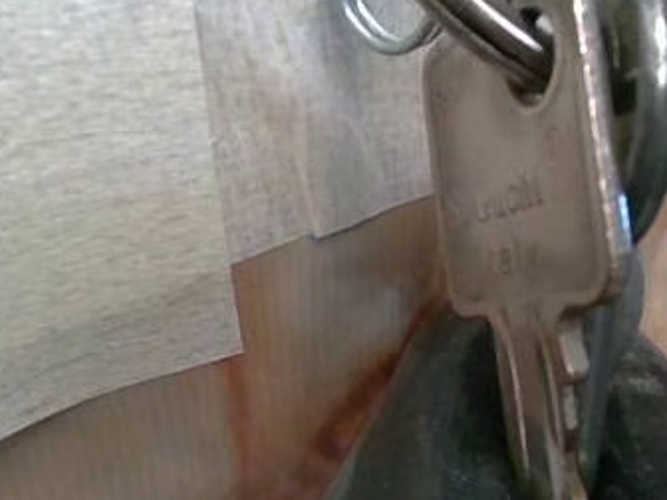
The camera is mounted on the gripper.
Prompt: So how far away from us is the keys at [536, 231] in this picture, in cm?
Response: 7.1

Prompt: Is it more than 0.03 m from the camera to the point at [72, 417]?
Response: yes

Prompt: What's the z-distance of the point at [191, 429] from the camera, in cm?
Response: 9.1

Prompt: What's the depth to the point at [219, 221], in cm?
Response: 8.2

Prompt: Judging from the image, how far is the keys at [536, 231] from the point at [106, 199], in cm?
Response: 3.9

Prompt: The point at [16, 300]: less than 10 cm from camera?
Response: yes

